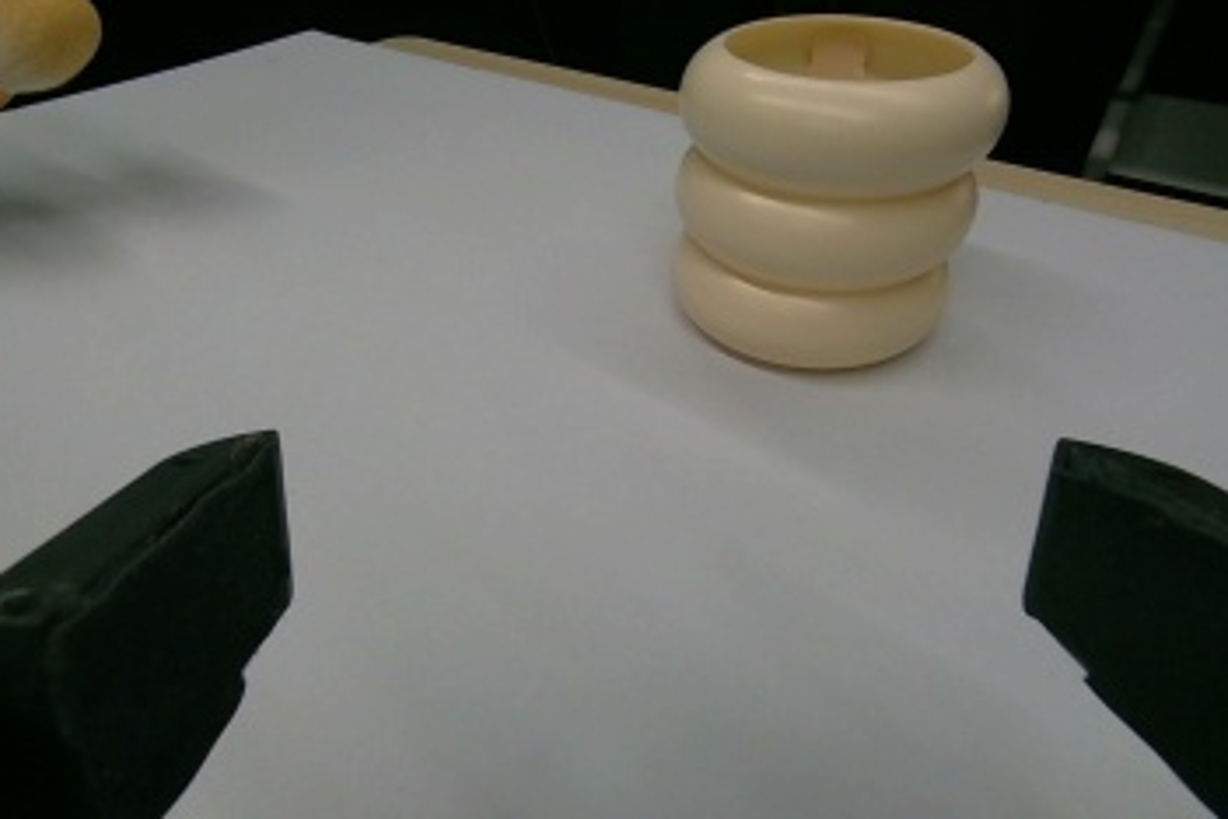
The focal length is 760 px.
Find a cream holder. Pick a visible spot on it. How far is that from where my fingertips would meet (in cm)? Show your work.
Where the fingertips would meet: pixel (640, 443), depth ≈ 11.2 cm
Cream holder: pixel (841, 187), depth ≈ 22.5 cm
Ahead = object depth - fingertip depth = 22.5 - 11.2 = 11.3 cm
Right of the fingertips ≈ 6.9 cm
Down from the fingertips ≈ -6.9 cm
Straight-line distance = sqrt(ahead^2 + right^2 + down^2) = sqrt(11.3^2 + 6.9^2 + (-6.9)^2) = 14.9 cm
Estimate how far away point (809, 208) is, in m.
0.233
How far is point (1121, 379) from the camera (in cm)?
26.3
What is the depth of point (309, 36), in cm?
64.9
